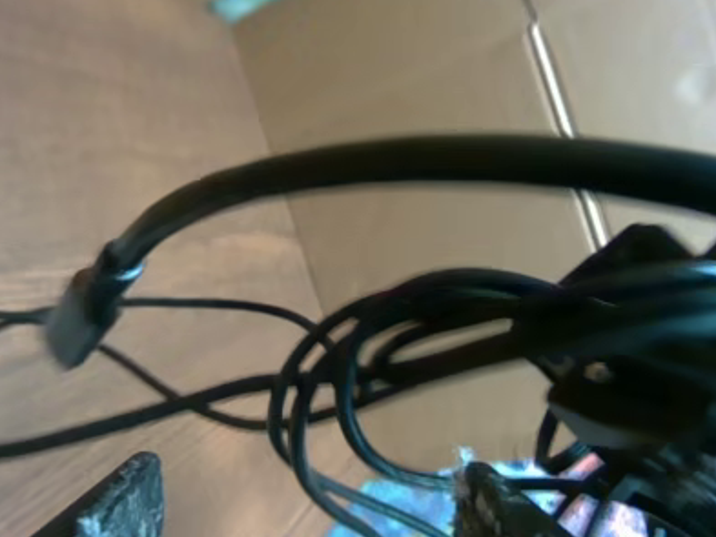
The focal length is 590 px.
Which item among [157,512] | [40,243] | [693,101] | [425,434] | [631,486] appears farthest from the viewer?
[425,434]

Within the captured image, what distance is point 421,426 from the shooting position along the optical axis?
958 millimetres

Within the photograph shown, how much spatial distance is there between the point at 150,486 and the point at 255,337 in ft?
2.336

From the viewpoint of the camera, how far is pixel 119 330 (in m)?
0.569

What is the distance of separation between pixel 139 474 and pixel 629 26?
2.783 ft

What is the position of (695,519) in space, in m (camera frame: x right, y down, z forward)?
(0.111, 0.083, 0.201)

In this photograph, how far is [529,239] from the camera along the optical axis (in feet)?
2.818

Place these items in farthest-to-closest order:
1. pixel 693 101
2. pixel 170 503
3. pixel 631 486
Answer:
pixel 693 101
pixel 170 503
pixel 631 486

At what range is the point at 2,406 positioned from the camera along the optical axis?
0.438 m

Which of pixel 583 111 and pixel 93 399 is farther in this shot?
pixel 583 111

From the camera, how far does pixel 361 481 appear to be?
941mm

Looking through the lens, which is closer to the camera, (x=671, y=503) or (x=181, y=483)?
(x=671, y=503)

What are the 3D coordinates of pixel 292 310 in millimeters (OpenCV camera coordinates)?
(-100, 63, 890)

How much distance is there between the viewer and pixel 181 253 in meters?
0.690

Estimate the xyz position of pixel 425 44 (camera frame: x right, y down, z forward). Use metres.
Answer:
(0.096, -0.324, 0.868)

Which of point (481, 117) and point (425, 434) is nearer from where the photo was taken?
point (481, 117)

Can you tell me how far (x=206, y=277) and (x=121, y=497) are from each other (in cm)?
67.2

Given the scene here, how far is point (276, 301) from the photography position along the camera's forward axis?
2.812ft

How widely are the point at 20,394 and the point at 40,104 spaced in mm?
284

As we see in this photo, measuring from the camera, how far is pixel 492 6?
825 mm

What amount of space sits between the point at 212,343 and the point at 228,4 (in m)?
0.577

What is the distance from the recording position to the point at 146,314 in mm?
611

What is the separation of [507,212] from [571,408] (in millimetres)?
705
